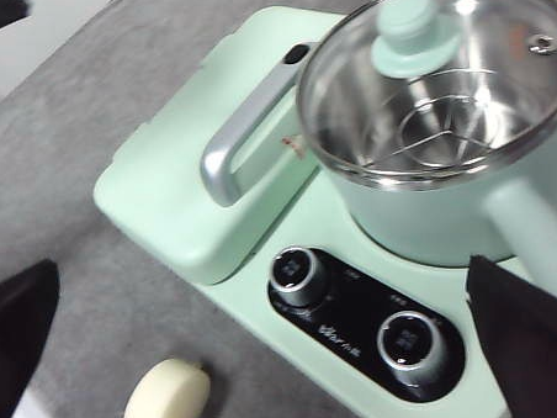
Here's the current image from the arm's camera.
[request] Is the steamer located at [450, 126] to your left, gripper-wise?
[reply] no
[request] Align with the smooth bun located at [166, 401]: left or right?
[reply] Left, as far as I can tell.
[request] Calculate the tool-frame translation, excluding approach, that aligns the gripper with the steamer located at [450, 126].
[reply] The gripper should go 11.9 cm right and 4.6 cm down.
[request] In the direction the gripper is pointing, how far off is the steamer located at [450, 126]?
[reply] Still 22.8 cm.
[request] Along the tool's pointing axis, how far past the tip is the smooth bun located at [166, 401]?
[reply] That'd be 17.8 cm.
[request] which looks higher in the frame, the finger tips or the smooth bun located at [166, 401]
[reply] In the frame, the finger tips appear higher than the smooth bun located at [166, 401].
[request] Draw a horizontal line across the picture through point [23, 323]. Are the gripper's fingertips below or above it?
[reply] In the picture, the gripper's fingertips are above point [23, 323].
